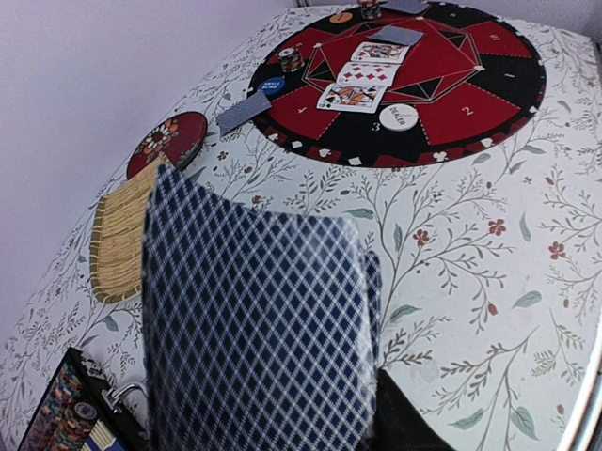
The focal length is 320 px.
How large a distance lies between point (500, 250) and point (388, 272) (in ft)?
0.34

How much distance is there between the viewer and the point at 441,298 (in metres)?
0.24

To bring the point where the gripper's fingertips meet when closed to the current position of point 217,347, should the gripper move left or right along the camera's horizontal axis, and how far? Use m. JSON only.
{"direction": "left", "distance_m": 0.017}

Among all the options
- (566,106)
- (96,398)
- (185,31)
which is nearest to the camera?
(96,398)

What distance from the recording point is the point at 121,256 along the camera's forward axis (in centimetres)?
37.4

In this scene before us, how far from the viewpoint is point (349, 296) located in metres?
0.08

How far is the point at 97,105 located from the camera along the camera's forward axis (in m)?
0.45

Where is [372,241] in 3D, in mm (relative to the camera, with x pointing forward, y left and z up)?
(289, -68, -18)

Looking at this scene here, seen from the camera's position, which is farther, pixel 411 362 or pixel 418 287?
pixel 418 287

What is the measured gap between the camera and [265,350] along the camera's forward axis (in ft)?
0.21

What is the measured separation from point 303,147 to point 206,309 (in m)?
0.34

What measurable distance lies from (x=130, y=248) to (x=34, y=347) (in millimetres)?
261

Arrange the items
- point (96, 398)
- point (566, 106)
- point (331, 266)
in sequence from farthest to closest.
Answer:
point (566, 106) → point (96, 398) → point (331, 266)

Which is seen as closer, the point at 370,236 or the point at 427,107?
the point at 370,236

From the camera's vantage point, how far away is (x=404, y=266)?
0.27 m

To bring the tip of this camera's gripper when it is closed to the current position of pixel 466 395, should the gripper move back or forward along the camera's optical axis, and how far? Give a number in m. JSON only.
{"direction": "forward", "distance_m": 0.100}

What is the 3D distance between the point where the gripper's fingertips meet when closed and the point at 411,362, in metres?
0.17

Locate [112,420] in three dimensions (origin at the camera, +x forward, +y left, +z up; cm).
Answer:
(22.9, 17.7, -18.9)

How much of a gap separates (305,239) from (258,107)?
0.41 meters

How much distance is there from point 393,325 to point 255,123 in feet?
1.08

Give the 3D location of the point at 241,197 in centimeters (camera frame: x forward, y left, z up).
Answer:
(37.3, 6.7, 2.8)

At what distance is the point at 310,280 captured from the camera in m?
0.07

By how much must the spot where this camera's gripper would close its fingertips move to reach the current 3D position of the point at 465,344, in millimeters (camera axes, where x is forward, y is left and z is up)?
(120, -129, -44)

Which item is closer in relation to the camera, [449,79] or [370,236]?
[370,236]

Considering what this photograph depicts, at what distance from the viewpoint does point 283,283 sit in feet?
0.23

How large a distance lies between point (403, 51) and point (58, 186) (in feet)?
2.00

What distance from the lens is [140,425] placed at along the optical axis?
254mm
